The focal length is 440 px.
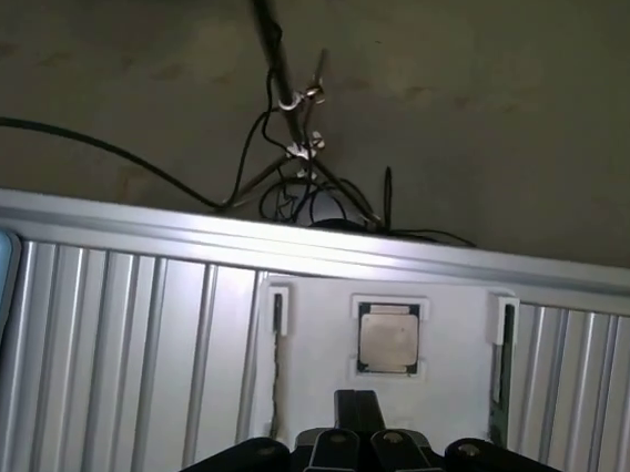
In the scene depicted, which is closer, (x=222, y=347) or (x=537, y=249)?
(x=222, y=347)

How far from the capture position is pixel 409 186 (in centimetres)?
118.5

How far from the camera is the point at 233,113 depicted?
1201 mm

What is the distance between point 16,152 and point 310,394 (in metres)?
1.238

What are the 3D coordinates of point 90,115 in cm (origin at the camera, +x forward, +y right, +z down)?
(120.0, -61.3, -32.9)

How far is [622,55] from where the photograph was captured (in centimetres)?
121.3

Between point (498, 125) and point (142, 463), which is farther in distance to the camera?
point (498, 125)

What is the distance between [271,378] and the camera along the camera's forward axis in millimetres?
330

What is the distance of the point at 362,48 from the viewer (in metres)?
1.210

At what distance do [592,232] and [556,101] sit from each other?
0.379 meters

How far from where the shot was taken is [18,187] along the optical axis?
119.5 centimetres

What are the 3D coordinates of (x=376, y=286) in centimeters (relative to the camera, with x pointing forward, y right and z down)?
(32.8, 4.7, 3.8)

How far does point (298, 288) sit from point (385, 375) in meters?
0.090

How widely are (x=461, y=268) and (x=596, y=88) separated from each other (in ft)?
3.901

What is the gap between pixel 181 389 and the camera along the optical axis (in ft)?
1.112

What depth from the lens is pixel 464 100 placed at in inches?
47.39

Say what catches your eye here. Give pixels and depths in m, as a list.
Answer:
- white holder (447,337): 0.328 m
- square silver processor chip (390,339): 0.315 m

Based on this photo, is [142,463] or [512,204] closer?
[142,463]
